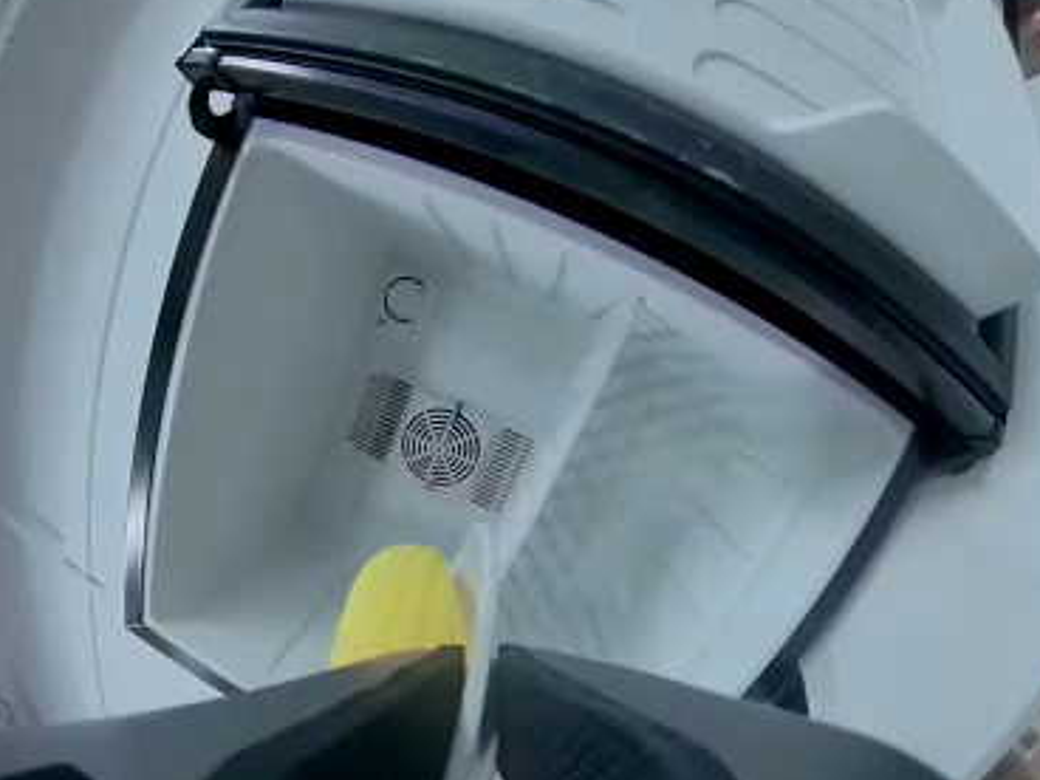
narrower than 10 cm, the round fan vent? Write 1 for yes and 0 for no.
1
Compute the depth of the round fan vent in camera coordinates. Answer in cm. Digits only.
43.0
